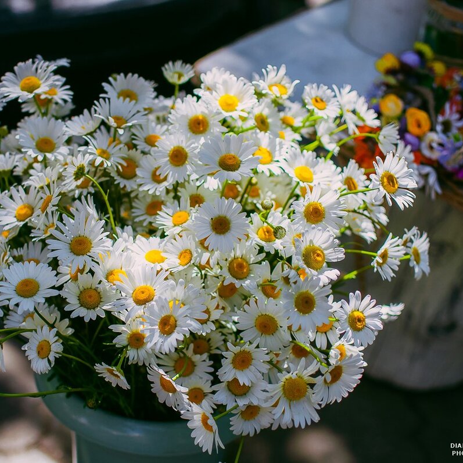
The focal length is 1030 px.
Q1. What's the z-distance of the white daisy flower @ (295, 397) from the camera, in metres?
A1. around 0.823m

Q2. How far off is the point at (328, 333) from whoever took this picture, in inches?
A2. around 33.3in

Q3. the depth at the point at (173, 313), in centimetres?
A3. around 80.3cm

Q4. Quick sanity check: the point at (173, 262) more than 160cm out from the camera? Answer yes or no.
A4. no

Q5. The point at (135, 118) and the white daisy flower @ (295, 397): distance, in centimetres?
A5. around 28.1cm

